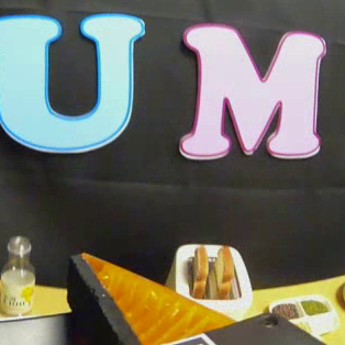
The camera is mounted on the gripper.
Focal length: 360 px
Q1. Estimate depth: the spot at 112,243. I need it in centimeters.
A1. 76.8

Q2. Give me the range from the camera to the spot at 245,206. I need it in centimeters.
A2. 81.7

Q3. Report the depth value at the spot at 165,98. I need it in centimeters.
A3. 70.9

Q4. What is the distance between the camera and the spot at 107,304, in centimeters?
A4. 11.7

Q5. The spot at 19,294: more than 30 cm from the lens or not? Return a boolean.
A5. true

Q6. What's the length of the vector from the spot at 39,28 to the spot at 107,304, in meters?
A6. 0.669

